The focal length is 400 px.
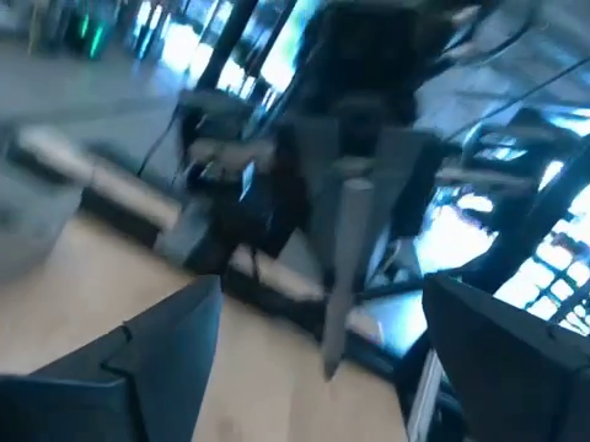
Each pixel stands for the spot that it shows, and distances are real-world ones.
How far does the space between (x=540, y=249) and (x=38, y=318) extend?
683 mm

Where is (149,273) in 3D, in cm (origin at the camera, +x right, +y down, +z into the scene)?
(-20.4, 7.3, 55.2)

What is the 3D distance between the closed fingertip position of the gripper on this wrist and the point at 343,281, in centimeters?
3.3

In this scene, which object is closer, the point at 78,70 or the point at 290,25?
the point at 290,25

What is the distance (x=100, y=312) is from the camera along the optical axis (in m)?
0.444

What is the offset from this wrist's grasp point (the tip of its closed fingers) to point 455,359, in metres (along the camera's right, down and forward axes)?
(0.028, 0.011, -0.019)

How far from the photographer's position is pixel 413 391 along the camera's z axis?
2.027 ft

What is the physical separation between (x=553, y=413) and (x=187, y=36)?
212.76 inches

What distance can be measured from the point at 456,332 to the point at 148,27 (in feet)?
17.926

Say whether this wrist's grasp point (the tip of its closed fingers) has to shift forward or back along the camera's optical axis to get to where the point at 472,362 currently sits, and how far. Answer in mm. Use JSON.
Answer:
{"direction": "back", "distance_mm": 25}

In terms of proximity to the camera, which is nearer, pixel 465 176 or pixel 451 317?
pixel 451 317

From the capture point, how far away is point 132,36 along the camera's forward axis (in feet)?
15.499

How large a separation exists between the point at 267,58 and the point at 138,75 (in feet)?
14.925

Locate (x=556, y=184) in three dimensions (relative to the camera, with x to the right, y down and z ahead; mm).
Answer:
(328, -46, 502)

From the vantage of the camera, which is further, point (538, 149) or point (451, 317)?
point (538, 149)

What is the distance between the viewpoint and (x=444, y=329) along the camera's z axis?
0.095m

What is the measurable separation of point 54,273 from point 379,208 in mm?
437

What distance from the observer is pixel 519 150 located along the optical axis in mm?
194

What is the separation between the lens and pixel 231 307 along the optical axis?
0.589 meters

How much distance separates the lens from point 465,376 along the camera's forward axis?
87 mm

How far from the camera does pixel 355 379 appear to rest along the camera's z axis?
0.599 m

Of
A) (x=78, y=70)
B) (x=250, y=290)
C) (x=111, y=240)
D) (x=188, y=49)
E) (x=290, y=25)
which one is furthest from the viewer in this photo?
(x=188, y=49)

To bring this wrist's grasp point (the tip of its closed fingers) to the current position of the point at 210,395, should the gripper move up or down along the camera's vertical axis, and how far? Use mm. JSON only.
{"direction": "down", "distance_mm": 171}

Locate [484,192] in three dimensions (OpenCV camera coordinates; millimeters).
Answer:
(98, -15, 206)

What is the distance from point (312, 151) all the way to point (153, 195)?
0.630 metres

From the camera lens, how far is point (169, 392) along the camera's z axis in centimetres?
7.1

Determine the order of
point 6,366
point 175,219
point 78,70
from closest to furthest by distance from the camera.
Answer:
point 6,366 → point 175,219 → point 78,70
